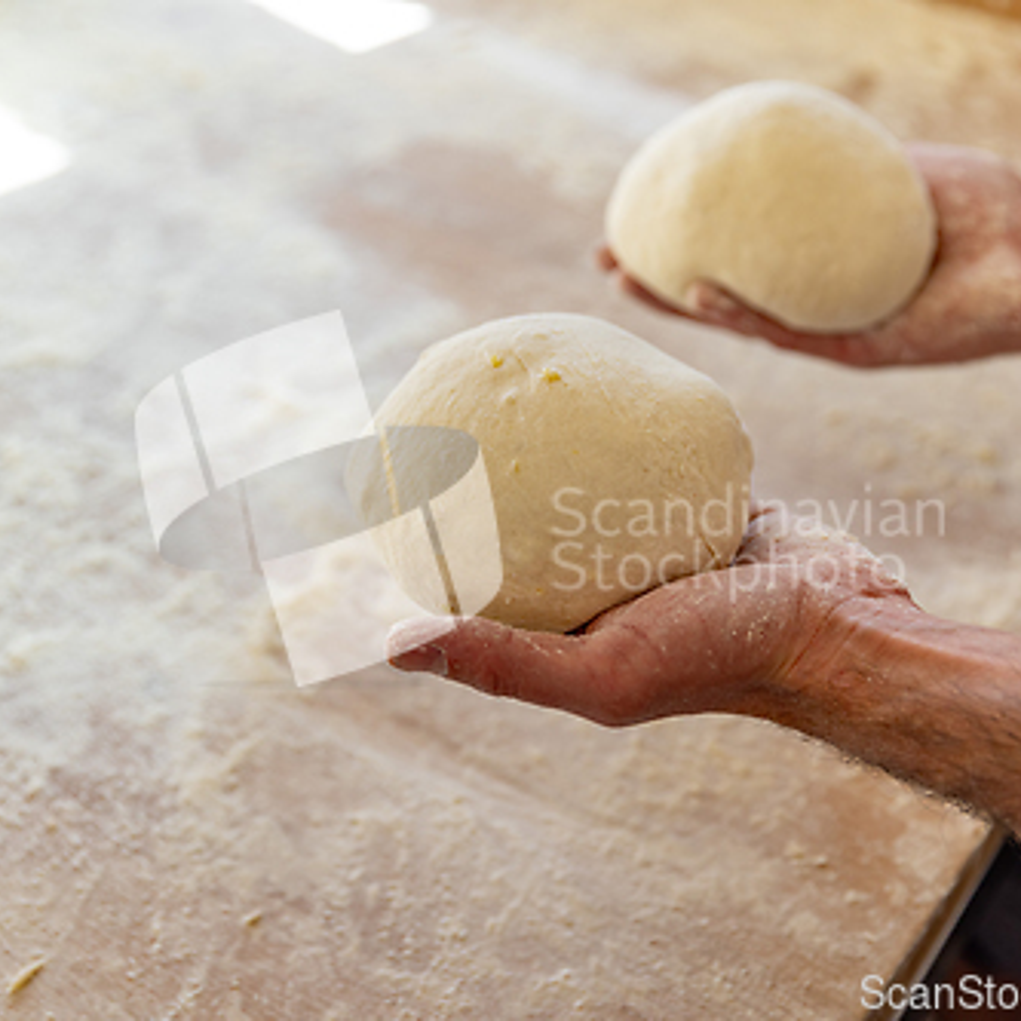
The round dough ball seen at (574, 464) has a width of 0.135m.
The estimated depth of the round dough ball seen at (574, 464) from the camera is 0.564m.
